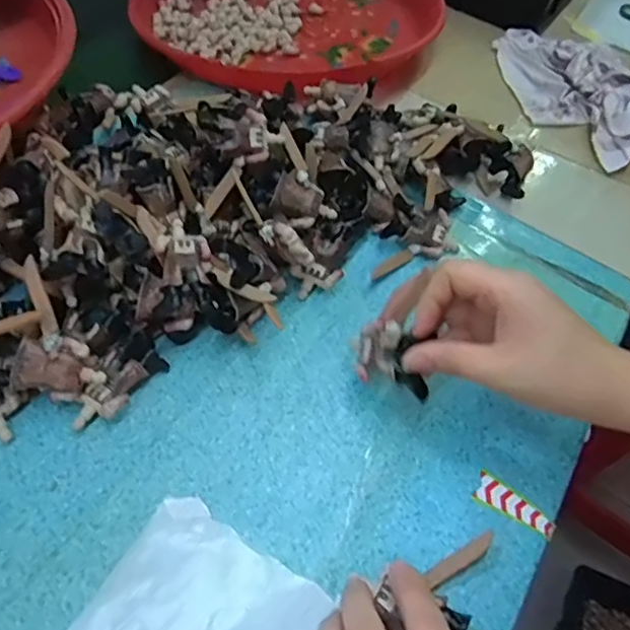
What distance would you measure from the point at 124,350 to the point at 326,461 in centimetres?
14.0

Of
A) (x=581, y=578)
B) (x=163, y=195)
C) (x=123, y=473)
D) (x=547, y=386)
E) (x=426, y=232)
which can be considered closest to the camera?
(x=547, y=386)

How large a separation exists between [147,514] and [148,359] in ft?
0.29

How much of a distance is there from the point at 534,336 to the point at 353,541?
5.84 inches

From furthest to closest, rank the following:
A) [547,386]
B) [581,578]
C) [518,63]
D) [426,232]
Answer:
[581,578] > [518,63] > [426,232] > [547,386]

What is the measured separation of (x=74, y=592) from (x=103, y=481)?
55 mm

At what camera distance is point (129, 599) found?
307 mm

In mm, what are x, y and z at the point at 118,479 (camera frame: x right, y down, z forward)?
(-111, 91, 338)

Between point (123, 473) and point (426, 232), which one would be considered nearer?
point (123, 473)

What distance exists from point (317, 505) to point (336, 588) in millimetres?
42

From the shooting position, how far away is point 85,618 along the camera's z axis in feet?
0.99

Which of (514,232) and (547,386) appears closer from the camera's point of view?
(547,386)

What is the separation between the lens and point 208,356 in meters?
0.38

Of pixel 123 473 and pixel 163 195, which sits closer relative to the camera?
pixel 123 473

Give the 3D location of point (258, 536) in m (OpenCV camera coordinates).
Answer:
(-0.031, 0.118, 0.331)

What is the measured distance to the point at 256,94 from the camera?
501mm

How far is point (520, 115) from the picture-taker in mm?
544

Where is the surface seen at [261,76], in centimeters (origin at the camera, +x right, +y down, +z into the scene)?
(-4.9, -21.6, 50.1)

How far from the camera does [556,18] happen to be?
637 millimetres

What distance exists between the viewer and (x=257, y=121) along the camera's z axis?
390mm

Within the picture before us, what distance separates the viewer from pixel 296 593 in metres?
0.32

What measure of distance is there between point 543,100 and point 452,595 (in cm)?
44.7

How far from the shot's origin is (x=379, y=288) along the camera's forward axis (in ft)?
1.40
